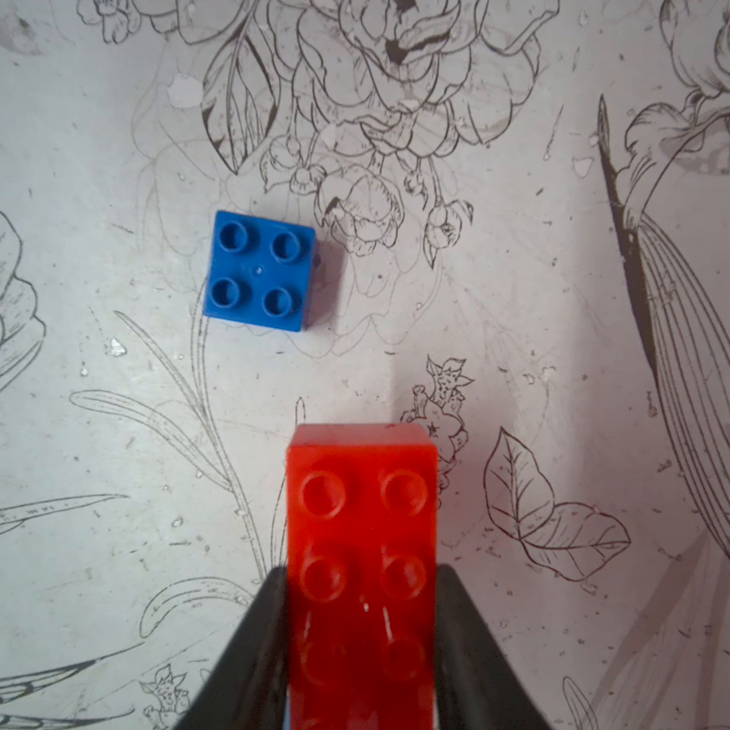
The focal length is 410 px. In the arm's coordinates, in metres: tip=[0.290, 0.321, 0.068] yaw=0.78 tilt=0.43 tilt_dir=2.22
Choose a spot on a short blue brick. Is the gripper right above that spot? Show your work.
Short blue brick: at (263, 252)
Spot straight below the gripper: (364, 590)
Gap right in the picture ≈ -0.030 m
Gap up in the picture ≈ 0.080 m
Picture right, in the arm's axes = (cos(yaw), sin(yaw)) = (cos(0.78), sin(0.78)) = (0.711, 0.703)
Picture up, in the arm's axes = (-sin(yaw), cos(yaw)) = (-0.703, 0.711)
Move = gap right · picture right + gap up · picture up = -0.030 · (0.711, 0.703) + 0.080 · (-0.703, 0.711) = (-0.078, 0.036) m
New position = tip + move = (0.290, 0.321) + (-0.078, 0.036) = (0.212, 0.357) m
Distance to move = √((-0.078)² + 0.036²) = 0.086 m
Lined up (within 0.02 m)? 0.086 ≥ 0.02, so no
